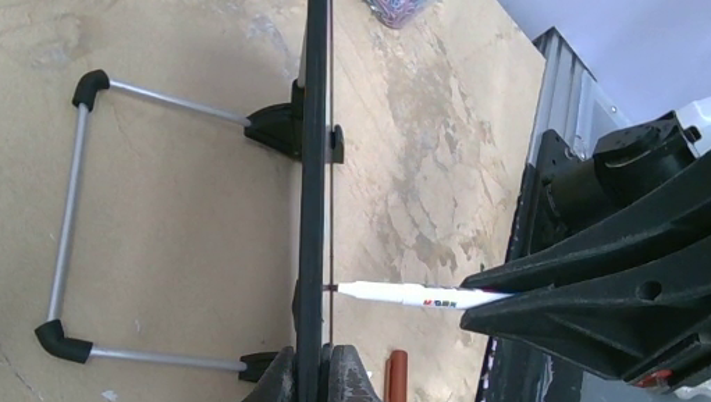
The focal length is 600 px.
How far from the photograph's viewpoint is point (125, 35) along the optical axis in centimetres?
36.5

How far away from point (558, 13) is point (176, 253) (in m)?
0.637

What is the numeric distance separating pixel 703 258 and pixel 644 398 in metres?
0.439

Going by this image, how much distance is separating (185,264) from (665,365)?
24.2 centimetres

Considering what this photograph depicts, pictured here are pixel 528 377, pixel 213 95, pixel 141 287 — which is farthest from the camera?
pixel 528 377

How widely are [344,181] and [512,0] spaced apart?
0.476 meters

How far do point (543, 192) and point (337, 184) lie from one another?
0.269 metres

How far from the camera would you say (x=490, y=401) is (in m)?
0.441

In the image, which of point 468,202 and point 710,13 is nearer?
point 468,202

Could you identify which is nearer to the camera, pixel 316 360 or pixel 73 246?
pixel 316 360

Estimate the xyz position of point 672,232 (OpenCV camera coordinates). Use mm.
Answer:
(125, 13, 235)

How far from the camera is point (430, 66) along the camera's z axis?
1.887 feet

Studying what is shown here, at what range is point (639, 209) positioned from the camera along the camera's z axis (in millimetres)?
248

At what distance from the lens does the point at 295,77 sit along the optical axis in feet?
1.463

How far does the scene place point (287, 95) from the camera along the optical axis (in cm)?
43.5

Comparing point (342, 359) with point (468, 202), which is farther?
point (468, 202)

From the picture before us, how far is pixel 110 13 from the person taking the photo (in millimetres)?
365

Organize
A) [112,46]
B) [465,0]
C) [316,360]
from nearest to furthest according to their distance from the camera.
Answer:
[316,360] < [112,46] < [465,0]

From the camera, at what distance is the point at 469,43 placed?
0.644 metres

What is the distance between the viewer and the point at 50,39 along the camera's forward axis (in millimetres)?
332

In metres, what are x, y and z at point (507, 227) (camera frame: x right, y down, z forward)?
(0.140, 0.025, 0.553)

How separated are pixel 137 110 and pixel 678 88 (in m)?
0.717

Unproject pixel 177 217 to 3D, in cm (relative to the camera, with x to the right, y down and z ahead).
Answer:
(-10.0, 1.0, 33.7)
